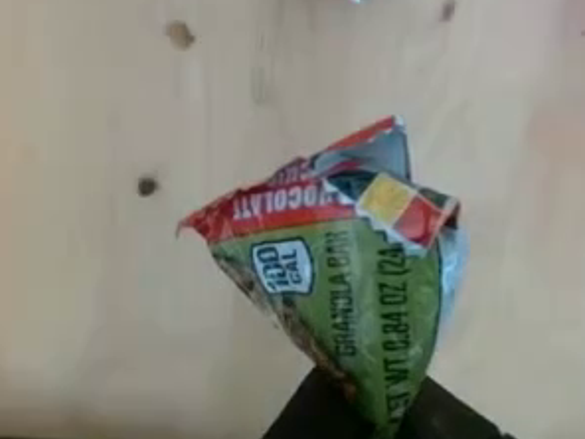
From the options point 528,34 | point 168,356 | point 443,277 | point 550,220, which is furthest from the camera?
point 168,356

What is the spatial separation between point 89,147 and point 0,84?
0.114 ft

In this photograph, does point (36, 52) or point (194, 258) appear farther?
point (194, 258)

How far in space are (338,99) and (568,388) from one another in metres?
0.165

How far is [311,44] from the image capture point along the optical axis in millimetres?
217

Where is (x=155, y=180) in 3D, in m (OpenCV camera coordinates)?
(-0.050, -0.014, 0.235)

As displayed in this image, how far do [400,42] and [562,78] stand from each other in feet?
0.190

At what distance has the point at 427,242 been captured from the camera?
76mm

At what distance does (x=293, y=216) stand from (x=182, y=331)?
0.193 m

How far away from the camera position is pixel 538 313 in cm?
26.1

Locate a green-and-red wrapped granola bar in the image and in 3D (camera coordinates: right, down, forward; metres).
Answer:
(344, 275), at (0.006, 0.007, 0.078)

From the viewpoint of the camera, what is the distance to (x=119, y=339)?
26.3 centimetres

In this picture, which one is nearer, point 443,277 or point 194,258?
point 443,277

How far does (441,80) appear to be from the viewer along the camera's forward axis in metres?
0.222

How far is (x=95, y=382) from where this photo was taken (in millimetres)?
271

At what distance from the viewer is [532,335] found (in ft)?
0.868

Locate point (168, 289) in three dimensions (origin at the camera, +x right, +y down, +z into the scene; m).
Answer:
(-0.049, 0.028, 0.253)

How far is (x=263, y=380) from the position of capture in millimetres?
272
